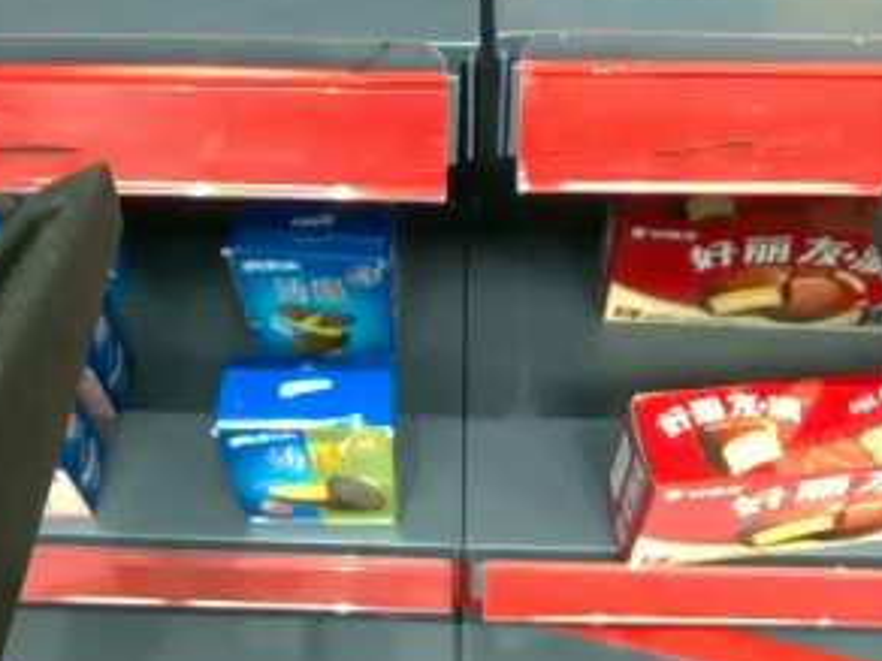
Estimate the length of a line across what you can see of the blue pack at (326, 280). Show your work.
True size ~ 9.0 cm
Opposite edges: (237, 280), (394, 280)
Apparent size = 394 - 237 = 157 px
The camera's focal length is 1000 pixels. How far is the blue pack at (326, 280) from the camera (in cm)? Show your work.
Depth = focal length * true size / apparent size = 1000 * 9.0 / 157 = 57.3 cm
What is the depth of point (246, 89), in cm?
26.9
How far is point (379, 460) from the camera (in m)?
0.507
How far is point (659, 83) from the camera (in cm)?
26.1
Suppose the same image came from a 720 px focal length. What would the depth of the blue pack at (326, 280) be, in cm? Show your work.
Depth = focal length * true size / apparent size = 720 * 9.0 / 157 = 41.3 cm
